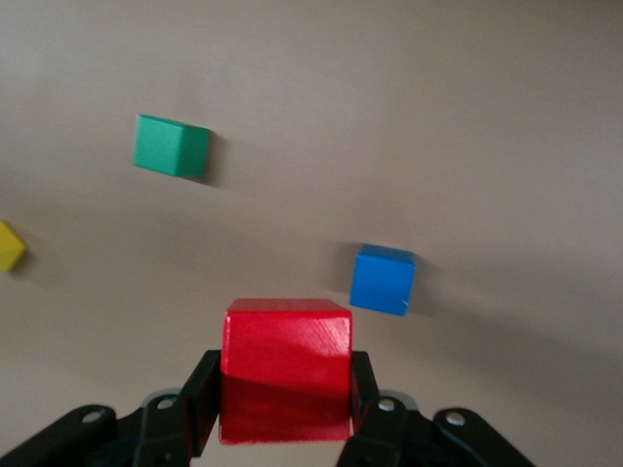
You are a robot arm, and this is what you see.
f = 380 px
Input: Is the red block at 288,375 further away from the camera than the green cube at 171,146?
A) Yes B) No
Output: B
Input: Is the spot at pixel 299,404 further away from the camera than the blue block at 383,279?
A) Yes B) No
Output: B
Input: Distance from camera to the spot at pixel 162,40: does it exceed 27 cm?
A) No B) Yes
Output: B
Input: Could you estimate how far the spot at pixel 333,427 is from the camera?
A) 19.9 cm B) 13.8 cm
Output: B
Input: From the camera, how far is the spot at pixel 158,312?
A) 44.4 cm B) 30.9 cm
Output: A
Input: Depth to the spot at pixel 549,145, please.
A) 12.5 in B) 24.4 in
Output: A
